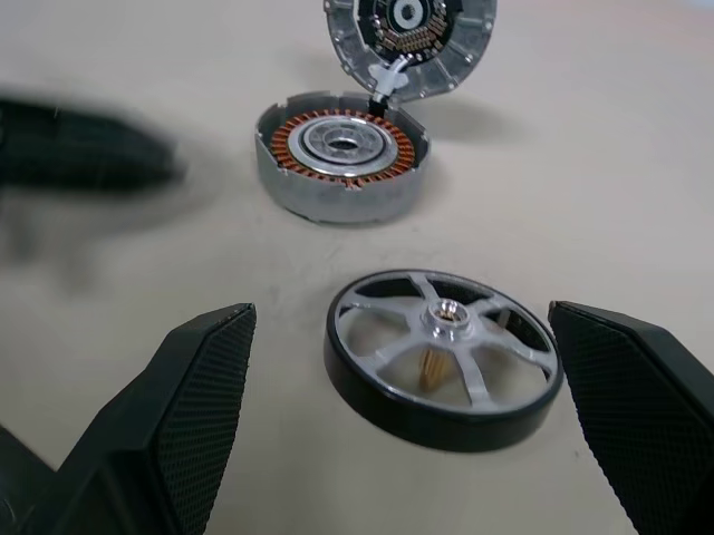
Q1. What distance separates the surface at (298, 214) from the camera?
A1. ~9.0 in

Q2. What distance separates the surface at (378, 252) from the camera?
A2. ~8.5 in

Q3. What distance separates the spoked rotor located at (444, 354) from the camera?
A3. ~6.4 in

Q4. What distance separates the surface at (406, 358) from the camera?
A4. ~6.9 in

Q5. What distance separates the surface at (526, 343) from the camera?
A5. ~6.7 in

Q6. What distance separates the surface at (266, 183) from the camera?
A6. ~9.3 in

